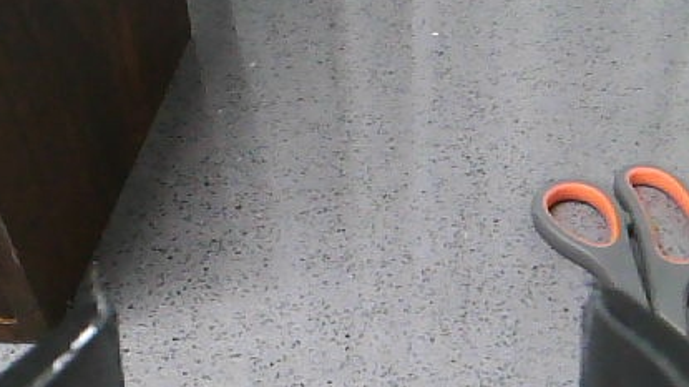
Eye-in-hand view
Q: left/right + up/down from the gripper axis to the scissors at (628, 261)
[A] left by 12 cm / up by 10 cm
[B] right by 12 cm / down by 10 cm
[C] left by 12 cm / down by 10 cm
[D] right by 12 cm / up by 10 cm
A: B
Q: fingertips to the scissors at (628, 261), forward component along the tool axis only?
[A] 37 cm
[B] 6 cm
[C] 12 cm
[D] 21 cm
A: D
